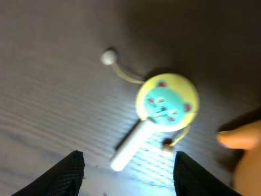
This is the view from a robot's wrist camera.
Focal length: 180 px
<question>Give me the direct distance from the white stick handle @ (133,145) to the point at (88,182). Answer in a sentence.</question>
<answer>I'd say 7.7 cm.</answer>
<question>Is the white stick handle @ (133,145) at less than 30 cm from the camera?</question>
<answer>yes</answer>
<question>Find the distance between the point at (136,178) and the camera. Tell me briefly.</question>
<answer>Depth: 18.3 cm.</answer>
<question>Depth check: is the point at (194,113) in front of the point at (127,165) from the camera's point of view?</question>
<answer>yes</answer>
<question>Estimate how far the point at (127,165) lies from the point at (136,178) in the physical scene. Answer in a sentence.</question>
<answer>I get 1.7 cm.</answer>
<question>How much depth separates the point at (65,29) from the point at (88,182)? Tell me briefly.</question>
<answer>Just about 3.6 cm.</answer>
<question>Give the range difference of the point at (70,115) relative to the point at (250,127). Answer in a sentence.</question>
<answer>The point at (70,115) is farther by 4.0 cm.</answer>
